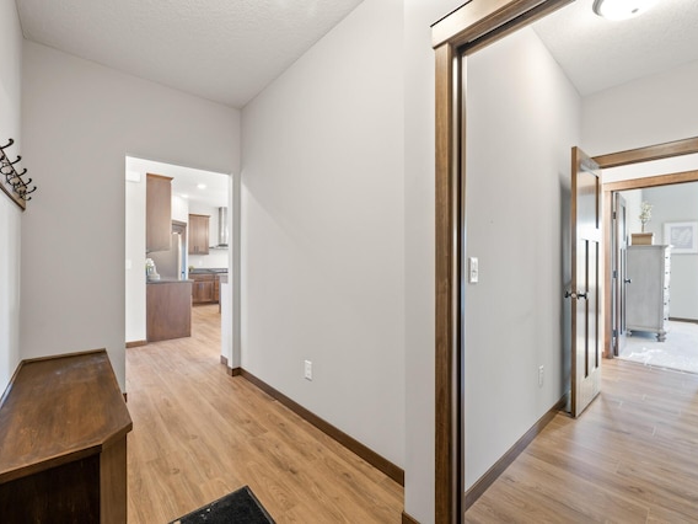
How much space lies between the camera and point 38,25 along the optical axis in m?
2.12

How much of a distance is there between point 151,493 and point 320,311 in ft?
4.38

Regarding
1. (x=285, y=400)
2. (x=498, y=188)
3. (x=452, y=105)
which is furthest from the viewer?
(x=285, y=400)

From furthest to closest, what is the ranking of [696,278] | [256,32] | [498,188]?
[696,278]
[256,32]
[498,188]

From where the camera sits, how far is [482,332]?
5.44ft

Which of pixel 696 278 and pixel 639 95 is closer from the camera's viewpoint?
pixel 639 95

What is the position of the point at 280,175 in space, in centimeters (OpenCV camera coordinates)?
(-58, -73, 275)

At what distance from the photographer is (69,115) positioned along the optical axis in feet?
7.98

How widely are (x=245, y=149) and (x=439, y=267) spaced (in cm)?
268

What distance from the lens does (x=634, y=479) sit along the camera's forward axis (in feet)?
5.92

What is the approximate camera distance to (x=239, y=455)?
1974mm

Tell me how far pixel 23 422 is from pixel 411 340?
1.66 meters

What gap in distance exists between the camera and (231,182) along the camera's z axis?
3.34m

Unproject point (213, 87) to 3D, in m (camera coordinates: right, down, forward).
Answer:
(-1.23, -1.57, 2.95)

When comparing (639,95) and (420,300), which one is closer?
(420,300)

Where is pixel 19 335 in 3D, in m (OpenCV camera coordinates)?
(-2.21, 0.49, 2.13)

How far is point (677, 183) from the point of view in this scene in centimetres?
297

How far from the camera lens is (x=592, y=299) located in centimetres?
273

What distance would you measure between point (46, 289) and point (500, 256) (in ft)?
10.1

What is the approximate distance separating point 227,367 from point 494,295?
282 cm

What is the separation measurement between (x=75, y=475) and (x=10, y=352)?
1.19m

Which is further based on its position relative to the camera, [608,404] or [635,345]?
[635,345]

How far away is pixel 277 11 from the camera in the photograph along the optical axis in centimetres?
205
